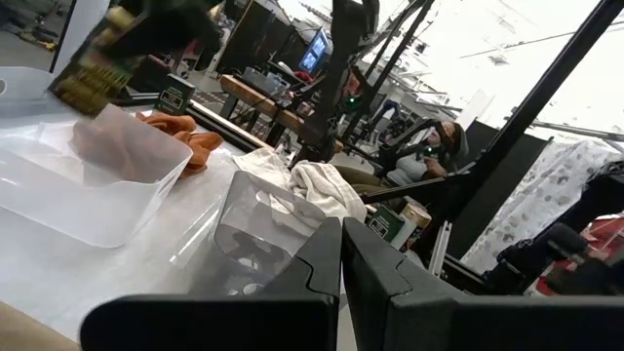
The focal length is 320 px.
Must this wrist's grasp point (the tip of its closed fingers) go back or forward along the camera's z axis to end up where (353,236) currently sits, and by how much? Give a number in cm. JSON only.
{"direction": "back", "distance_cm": 2.2}

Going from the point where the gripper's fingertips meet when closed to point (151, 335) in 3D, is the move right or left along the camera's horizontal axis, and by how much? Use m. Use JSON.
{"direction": "left", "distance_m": 0.028}

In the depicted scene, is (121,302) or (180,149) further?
(180,149)

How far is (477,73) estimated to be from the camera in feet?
14.61

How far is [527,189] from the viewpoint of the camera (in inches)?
98.65

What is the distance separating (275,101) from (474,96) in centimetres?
373.2

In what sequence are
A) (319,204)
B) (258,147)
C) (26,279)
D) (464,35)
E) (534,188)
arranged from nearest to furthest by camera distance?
(26,279)
(319,204)
(258,147)
(534,188)
(464,35)

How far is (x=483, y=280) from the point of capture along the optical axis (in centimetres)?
84.4

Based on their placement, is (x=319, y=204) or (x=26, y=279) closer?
(x=26, y=279)

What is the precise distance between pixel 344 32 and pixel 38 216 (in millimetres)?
519

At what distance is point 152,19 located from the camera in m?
0.29

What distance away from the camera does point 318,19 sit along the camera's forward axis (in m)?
4.46

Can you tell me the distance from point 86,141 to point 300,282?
448mm

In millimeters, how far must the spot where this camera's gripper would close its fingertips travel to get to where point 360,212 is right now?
492

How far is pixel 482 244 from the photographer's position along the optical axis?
268.6 centimetres

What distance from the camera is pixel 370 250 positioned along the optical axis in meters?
0.08

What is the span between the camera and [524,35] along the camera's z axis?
158.57 inches

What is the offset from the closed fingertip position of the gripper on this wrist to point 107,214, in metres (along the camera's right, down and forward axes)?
(-0.198, 0.013, 0.176)

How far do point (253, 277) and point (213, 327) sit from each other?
0.36 metres

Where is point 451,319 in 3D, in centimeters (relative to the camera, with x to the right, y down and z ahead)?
(1.7, 1.7, 3.9)

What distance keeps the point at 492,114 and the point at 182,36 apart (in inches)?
194.00

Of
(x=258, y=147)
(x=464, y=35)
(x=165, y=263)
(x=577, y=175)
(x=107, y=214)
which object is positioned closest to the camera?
(x=107, y=214)

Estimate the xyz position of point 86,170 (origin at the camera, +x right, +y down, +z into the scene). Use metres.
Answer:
(-0.275, -0.010, 0.378)

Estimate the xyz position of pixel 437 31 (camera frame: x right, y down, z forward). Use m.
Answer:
(1.760, -2.099, 4.485)

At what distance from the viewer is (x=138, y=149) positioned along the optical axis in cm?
40.2

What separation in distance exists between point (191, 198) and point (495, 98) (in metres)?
4.89
